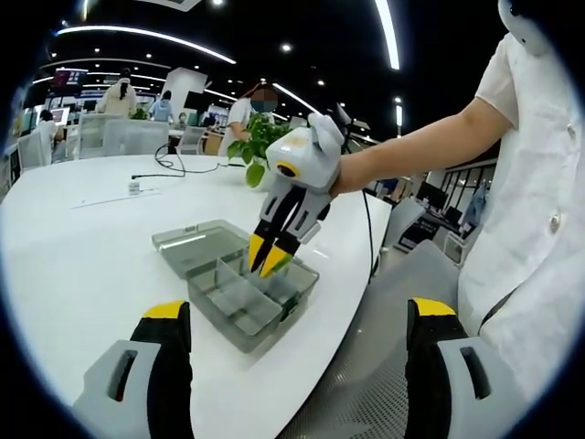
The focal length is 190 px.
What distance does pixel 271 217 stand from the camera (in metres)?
0.25

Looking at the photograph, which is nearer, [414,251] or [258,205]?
[414,251]

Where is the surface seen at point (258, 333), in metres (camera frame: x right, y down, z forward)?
(-0.039, 0.115, 0.166)

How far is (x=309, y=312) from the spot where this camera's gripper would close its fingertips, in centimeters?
17.8

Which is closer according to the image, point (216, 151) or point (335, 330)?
point (335, 330)

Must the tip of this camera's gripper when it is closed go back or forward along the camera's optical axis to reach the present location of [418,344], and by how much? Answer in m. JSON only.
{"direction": "back", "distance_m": 0.054}

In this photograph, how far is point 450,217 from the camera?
8.555 feet

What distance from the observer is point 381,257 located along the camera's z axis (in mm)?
1067

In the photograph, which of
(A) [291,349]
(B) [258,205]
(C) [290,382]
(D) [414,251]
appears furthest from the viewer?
(B) [258,205]

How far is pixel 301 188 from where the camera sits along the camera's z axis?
24.7cm

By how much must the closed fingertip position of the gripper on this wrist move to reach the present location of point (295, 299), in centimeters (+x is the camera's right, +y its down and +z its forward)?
(-0.5, 4.5, 11.5)

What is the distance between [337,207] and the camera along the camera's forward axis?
3.055 feet

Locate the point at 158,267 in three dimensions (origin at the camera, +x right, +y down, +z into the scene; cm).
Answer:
(-21.8, 7.7, 23.9)

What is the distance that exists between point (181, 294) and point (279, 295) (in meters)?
0.15

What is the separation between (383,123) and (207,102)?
4674 millimetres

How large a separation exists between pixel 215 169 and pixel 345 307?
2.882 feet

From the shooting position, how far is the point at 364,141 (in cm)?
538.1

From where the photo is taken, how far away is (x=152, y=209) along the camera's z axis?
37.2 centimetres

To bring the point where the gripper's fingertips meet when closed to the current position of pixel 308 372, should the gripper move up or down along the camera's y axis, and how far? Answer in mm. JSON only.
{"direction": "down", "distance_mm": 122}

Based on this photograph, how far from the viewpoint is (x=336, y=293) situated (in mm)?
332

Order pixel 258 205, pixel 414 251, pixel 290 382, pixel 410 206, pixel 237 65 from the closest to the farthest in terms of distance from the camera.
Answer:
1. pixel 290 382
2. pixel 414 251
3. pixel 258 205
4. pixel 410 206
5. pixel 237 65

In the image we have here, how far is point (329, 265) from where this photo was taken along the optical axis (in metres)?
0.41

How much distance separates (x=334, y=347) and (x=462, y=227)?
302.1cm

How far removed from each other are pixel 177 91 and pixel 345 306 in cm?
613.7

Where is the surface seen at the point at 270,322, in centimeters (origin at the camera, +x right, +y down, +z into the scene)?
(-2.9, 11.0, 18.2)

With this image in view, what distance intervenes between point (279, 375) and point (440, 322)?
0.18 metres

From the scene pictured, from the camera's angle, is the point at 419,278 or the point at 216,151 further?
the point at 216,151
